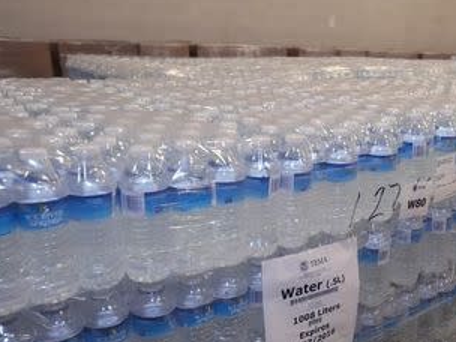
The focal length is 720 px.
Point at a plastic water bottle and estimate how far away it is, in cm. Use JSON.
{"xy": [44, 230], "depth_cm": 95.6}
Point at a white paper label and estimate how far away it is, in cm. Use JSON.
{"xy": [308, 315], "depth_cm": 112.4}
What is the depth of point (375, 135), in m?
1.268
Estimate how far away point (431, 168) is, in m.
1.388
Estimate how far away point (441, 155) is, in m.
1.415
